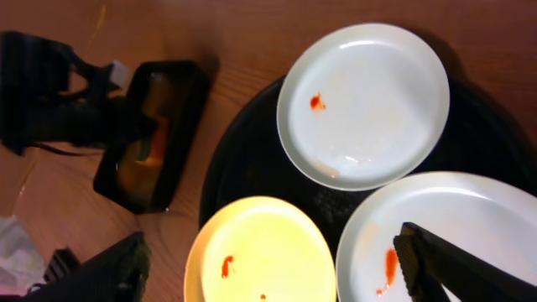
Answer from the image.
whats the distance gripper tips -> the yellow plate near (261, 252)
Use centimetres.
I estimate 25.2 cm.
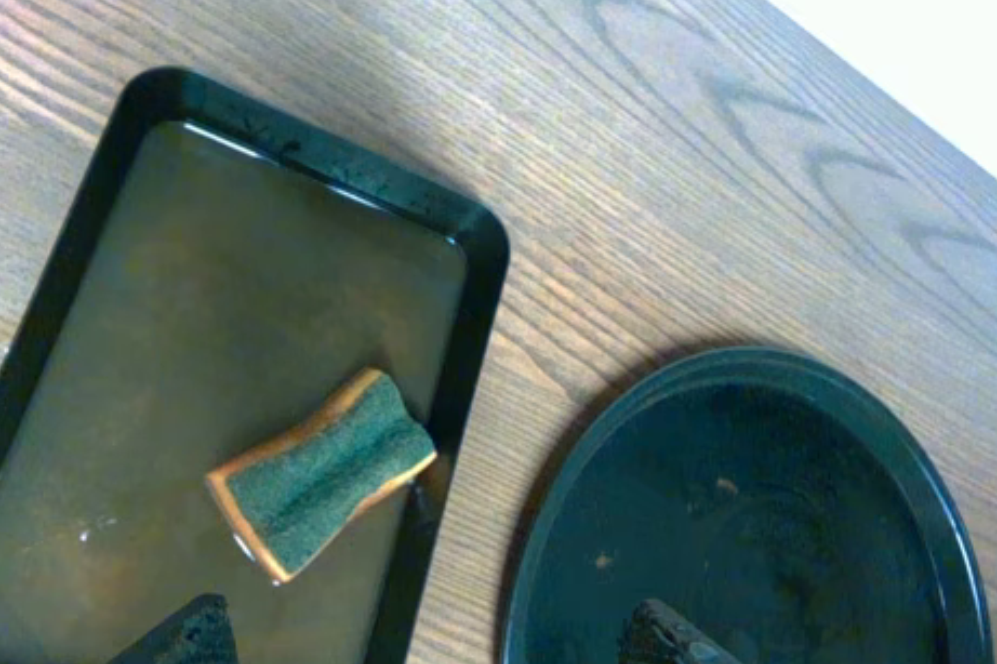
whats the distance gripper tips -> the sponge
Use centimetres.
I estimate 22.2 cm.
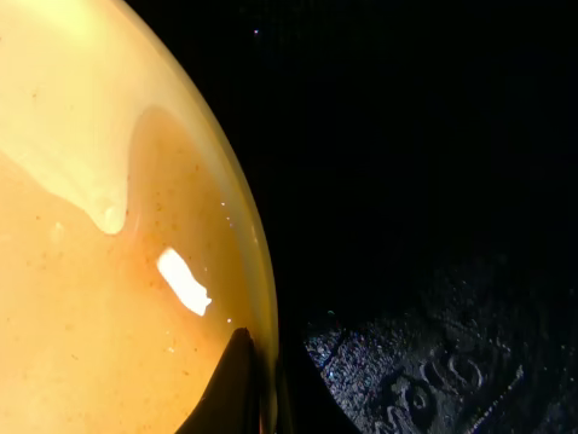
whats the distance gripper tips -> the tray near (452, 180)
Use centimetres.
I estimate 6.1 cm.
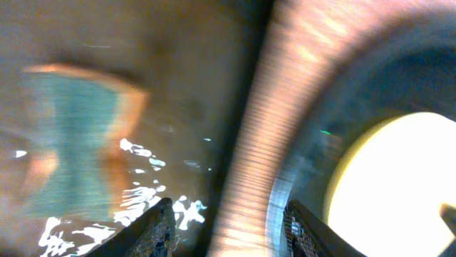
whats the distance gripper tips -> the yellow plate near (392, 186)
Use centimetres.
I estimate 24.1 cm.
